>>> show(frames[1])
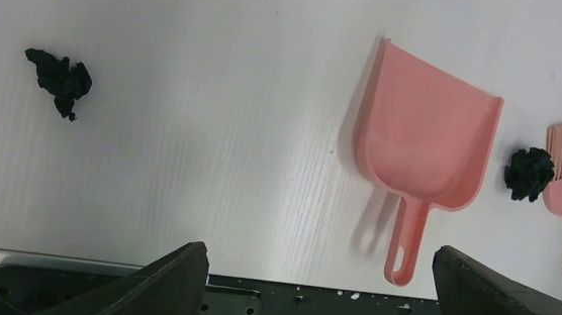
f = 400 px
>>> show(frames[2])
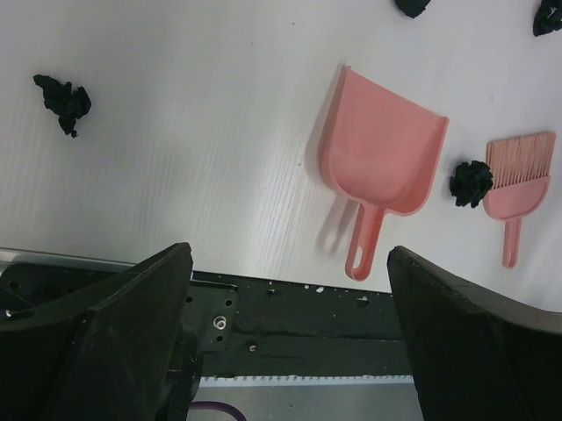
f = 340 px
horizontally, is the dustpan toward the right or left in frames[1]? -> right
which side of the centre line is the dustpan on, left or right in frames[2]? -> right
